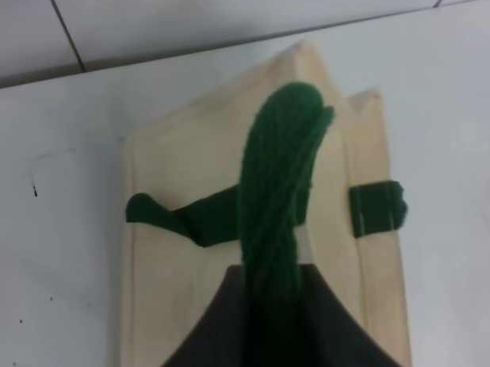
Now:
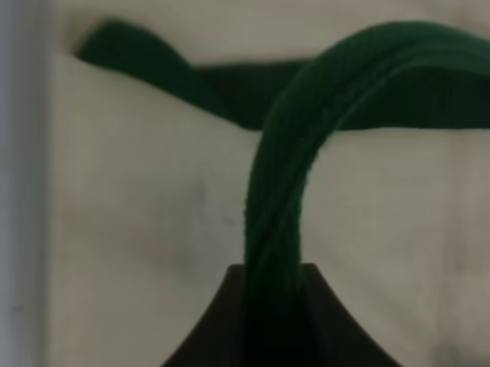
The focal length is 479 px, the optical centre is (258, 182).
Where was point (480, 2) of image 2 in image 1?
[397, 161]
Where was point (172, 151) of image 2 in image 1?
[197, 264]
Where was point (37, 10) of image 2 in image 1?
[114, 180]
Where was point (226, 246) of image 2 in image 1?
hidden
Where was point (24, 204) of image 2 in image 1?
[98, 305]
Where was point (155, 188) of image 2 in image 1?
[185, 290]
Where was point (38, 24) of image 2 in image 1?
[114, 188]
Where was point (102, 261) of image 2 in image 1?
[149, 343]
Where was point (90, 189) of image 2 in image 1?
[143, 293]
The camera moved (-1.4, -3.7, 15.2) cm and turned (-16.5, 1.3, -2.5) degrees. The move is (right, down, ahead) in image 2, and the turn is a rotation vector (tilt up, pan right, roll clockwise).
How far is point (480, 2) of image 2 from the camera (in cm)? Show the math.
Match in image 1: (397, 161)
Lens distortion: small
Without the rotation = (397, 161) rotated by (16.5, -1.3, 2.5) degrees = (396, 24)
Parallax in x = 396 - 480 = -84 px
Pixels from centre = 396 - 258 = 138 px
Depth = (focal length · move right - pixels from centre · move ahead) / parallax = (479 · (-1.4) - 138 · 15.2) / (-84) = (-670.6 - 2097.6) / (-84) = -2768.2 / (-84) = 33.0 cm
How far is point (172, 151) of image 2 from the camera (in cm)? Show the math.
Match in image 1: (197, 264)
Lens distortion: small
Without the rotation = (197, 264) rotated by (16.5, -1.3, 2.5) degrees = (186, 122)
Parallax in y = 122 - 151 = -29 px
Pixels from centre = 122 - 182 = -60 px
Depth = (focal length · move down - pixels from centre · move ahead) / parallax = (479 · (-3.7) - (-60) · 15.2) / (-29) = (-1772.3 - (-912)) / (-29) = -860.3 / (-29) = 29.7 cm
